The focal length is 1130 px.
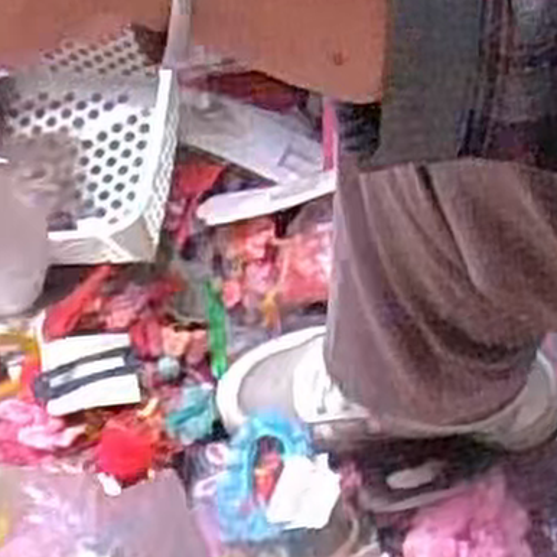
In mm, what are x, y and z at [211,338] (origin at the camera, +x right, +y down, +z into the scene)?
(-49, 44, 876)

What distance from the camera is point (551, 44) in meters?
0.331

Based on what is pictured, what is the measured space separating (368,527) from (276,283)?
0.192 m

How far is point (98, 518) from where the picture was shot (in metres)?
0.329

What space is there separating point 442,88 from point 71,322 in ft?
1.914

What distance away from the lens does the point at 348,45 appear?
1.073 ft

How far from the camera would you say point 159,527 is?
0.335m

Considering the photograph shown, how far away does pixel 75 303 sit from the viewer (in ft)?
2.888

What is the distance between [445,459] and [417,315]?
252mm

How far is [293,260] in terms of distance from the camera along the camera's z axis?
866 millimetres

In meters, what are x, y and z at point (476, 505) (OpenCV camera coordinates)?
(0.134, 0.152, 0.768)

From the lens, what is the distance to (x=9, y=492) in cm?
32.6

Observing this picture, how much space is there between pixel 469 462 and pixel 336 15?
538 mm

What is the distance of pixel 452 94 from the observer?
0.342 m

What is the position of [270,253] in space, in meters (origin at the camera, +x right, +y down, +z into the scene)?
(-0.005, -0.020, 0.887)

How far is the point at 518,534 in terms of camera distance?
2.526 feet
